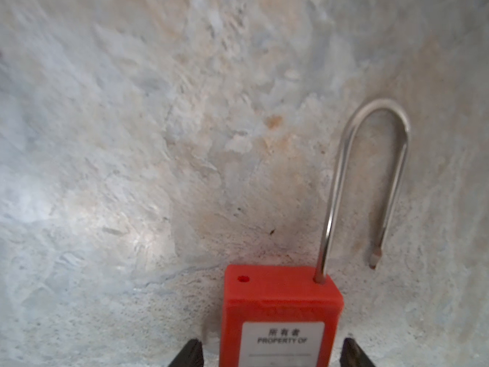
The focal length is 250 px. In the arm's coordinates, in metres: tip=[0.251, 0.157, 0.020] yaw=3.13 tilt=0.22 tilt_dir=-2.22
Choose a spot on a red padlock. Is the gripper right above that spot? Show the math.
Red padlock: at (284, 303)
Going straight down, the gripper lands at: (262, 354)
Offset right in the image ≈ 0.005 m
Offset up in the image ≈ 0.028 m
Image right, in the arm's axes = (cos(yaw), sin(yaw)) = (cos(3.13), sin(3.13)) = (-1.000, 0.012)
Image up, in the arm's axes = (-sin(yaw), cos(yaw)) = (-0.012, -1.000)
Move = offset right · image right + offset up · image up = 0.005 · (-1.000, 0.012) + 0.028 · (-0.012, -1.000) = (-0.005, -0.028) m
Target = tip + move = (0.251, 0.157) + (-0.005, -0.028) = (0.246, 0.129) m
Distance to move = √((-0.005)² + (-0.028)²) = 0.028 m
Lined up (within 0.02 m)? 0.028 ≥ 0.02, so no
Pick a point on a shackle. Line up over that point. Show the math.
Shackle: at (379, 104)
Going straight down, the gripper lands at: (262, 354)
Offset right in the image ≈ 0.039 m
Offset up in the image ≈ 0.084 m
Image right, in the arm's axes = (cos(yaw), sin(yaw)) = (cos(3.13), sin(3.13)) = (-1.000, 0.012)
Image up, in the arm's axes = (-sin(yaw), cos(yaw)) = (-0.012, -1.000)
Move = offset right · image right + offset up · image up = 0.039 · (-1.000, 0.012) + 0.084 · (-0.012, -1.000) = (-0.040, -0.084) m
Target = tip + move = (0.251, 0.157) + (-0.040, -0.084) = (0.211, 0.073) m
Distance to move = √((-0.040)² + (-0.084)²) = 0.093 m
Lined up before moving (within 0.02 m)? 0.093 ≥ 0.02, so no
